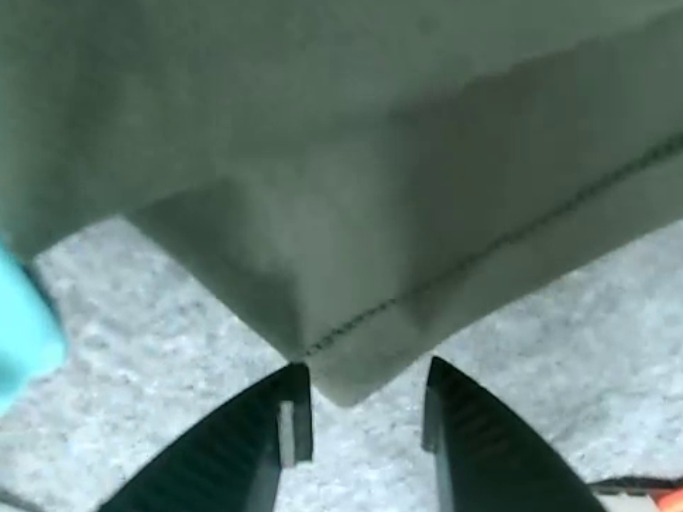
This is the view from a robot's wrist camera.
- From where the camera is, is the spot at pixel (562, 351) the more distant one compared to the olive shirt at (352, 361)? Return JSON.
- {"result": true}
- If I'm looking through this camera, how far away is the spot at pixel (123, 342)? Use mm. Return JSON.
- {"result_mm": 126}
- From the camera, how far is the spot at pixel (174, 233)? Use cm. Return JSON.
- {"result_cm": 11.0}
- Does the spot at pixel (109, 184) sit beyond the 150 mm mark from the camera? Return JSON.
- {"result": false}
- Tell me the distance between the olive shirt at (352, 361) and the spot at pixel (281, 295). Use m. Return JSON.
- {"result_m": 0.024}
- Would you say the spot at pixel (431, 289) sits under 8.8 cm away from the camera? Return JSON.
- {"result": false}
